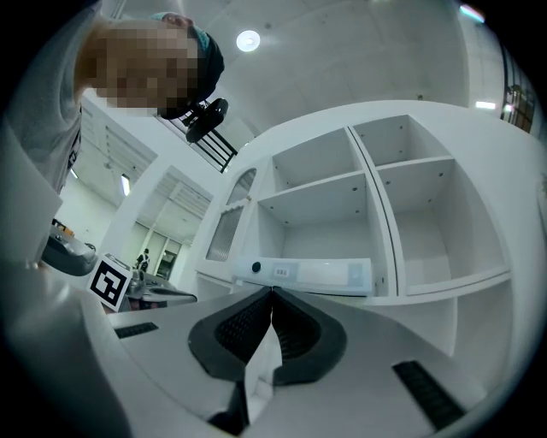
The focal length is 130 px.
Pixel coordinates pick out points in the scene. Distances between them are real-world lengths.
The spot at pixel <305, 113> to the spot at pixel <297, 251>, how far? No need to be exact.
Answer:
391 cm.
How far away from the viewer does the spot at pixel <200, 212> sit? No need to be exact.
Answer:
260 cm.
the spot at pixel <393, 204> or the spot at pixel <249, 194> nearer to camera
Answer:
The spot at pixel <393, 204>.
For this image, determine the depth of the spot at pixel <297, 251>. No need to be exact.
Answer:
57 cm.
